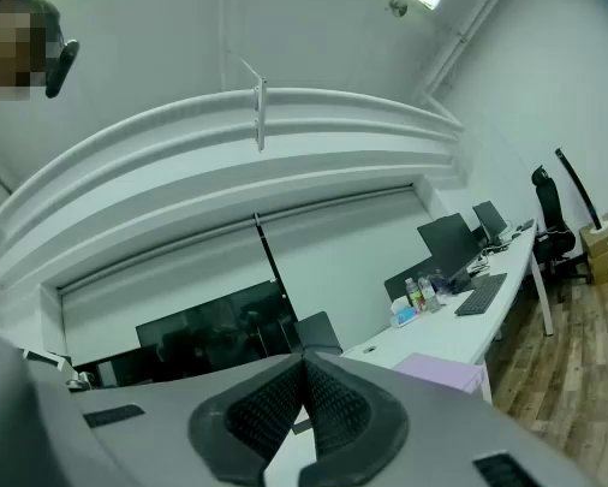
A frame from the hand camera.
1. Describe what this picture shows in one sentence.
A wide-angle view from a gripper camera shows an office with a long white desk holding monitors, a keyboard and bottles, with a black office chair and a wood-look floor on the right.
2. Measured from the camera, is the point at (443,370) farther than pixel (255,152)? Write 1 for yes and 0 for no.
0
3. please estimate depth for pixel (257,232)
approximately 50.8 inches
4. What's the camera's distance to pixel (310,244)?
approximately 51.9 inches
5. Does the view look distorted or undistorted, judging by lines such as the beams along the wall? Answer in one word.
Distorted
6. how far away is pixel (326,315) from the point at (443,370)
approximately 23.5 inches
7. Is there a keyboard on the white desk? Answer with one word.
Yes
